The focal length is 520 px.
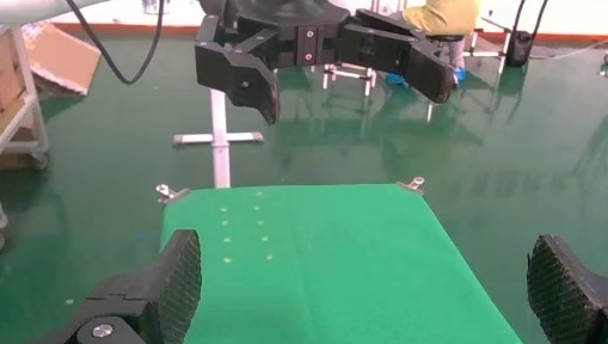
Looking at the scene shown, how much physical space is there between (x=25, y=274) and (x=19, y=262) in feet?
0.301

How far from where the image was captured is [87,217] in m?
2.260

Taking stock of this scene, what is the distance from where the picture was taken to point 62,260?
1994 millimetres

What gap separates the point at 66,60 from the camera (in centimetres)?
368.0

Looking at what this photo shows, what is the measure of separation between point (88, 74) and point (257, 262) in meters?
3.240

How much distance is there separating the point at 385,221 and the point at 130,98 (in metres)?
2.782

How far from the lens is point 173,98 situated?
3501mm

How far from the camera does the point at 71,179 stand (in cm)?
255.9

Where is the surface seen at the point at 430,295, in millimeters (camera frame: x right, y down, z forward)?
(226, 220, 901)

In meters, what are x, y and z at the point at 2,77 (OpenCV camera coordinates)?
(-1.199, -0.375, 2.185)

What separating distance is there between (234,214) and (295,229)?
0.499 ft

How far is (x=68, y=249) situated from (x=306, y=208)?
1.302m

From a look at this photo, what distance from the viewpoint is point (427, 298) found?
2.928ft

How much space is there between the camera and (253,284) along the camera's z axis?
937mm

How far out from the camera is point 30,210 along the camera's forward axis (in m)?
2.313

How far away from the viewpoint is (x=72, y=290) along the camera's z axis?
1.848 metres

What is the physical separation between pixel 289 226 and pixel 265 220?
0.060 m

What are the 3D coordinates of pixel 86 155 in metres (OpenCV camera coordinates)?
(-1.122, -0.079, 2.783)
